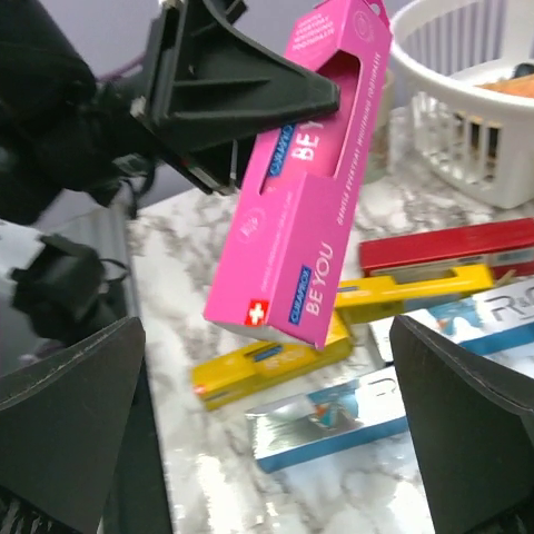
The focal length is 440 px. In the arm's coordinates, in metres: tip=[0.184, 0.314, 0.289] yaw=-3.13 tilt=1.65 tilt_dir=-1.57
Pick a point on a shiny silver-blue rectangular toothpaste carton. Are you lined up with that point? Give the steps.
Shiny silver-blue rectangular toothpaste carton: at (297, 428)
Spot straight below the gripper: (266, 331)
Error right in the image ≈ -0.023 m, ignoring height (the point only appears right of the landing spot because of the viewpoint)
Error up in the image ≈ 0.071 m, ignoring height (the point only appears below the landing spot because of the viewpoint)
Image right, in the arm's axes = (cos(yaw), sin(yaw)) = (cos(-3.13), sin(-3.13)) = (-1.000, -0.012)
Image up, in the arm's axes = (-sin(yaw), cos(yaw)) = (0.012, -1.000)
Move = error right · image right + error up · image up = -0.023 · (-1.000, -0.012) + 0.071 · (0.012, -1.000) = (0.024, -0.071) m
Target = tip + move = (0.184, 0.314) + (0.024, -0.071) = (0.208, 0.243) m
Length of the move = √(0.024² + (-0.071)²) = 0.075 m
Lined up (within 0.02 m)? 0.075 ≥ 0.02, so no
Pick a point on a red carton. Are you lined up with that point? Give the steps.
Red carton: at (510, 245)
Spot straight below the gripper: (266, 331)
Error right in the image ≈ 0.202 m
Error up in the image ≈ 0.233 m
Image right, in the arm's axes = (cos(yaw), sin(yaw)) = (cos(-3.13), sin(-3.13)) = (-1.000, -0.012)
Image up, in the arm's axes = (-sin(yaw), cos(yaw)) = (0.012, -1.000)
Move = error right · image right + error up · image up = 0.202 · (-1.000, -0.012) + 0.233 · (0.012, -1.000) = (-0.199, -0.235) m
Target = tip + move = (0.184, 0.314) + (-0.199, -0.235) = (-0.015, 0.079) m
Length of the move = √((-0.199)² + (-0.235)²) = 0.308 m
Lined up (within 0.02 m)? 0.308 ≥ 0.02, so no
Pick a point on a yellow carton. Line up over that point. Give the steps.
Yellow carton: at (230, 377)
Spot straight below the gripper: (266, 331)
Error right in the image ≈ -0.087 m
Error up in the image ≈ 0.130 m, ignoring height (the point only appears below the landing spot because of the viewpoint)
Image right, in the arm's axes = (cos(yaw), sin(yaw)) = (cos(-3.13), sin(-3.13)) = (-1.000, -0.012)
Image up, in the arm's axes = (-sin(yaw), cos(yaw)) = (0.012, -1.000)
Move = error right · image right + error up · image up = -0.087 · (-1.000, -0.012) + 0.130 · (0.012, -1.000) = (0.089, -0.129) m
Target = tip + move = (0.184, 0.314) + (0.089, -0.129) = (0.273, 0.185) m
Length of the move = √(0.089² + (-0.129)²) = 0.157 m
Lined up already (within 0.02 m)? 0.157 ≥ 0.02, so no
